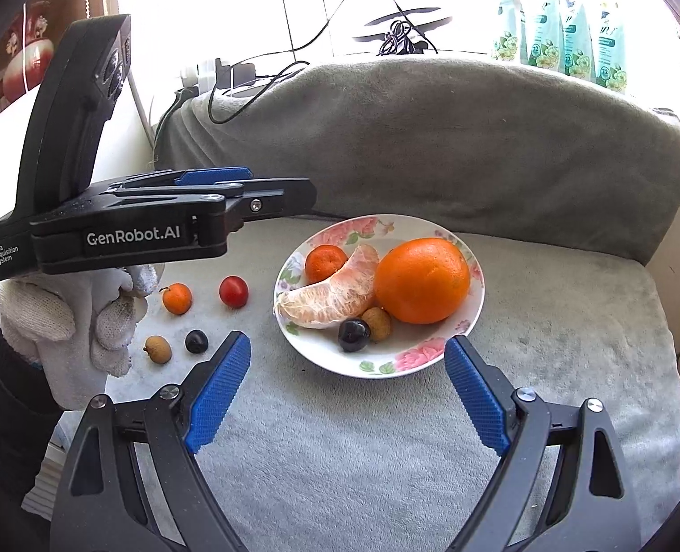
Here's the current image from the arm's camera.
Would you say the small mandarin near <326, 261> sits under 20cm away from the camera? Reply YES or NO.
NO
How far off is the grey blanket near <388, 449> from whoever took this picture? In cm, please.
15.4cm
How much more distant from the viewpoint is the tiny orange fruit near <176, 298> than the brownish longan near <377, 323>? In cm, please.
6.4cm
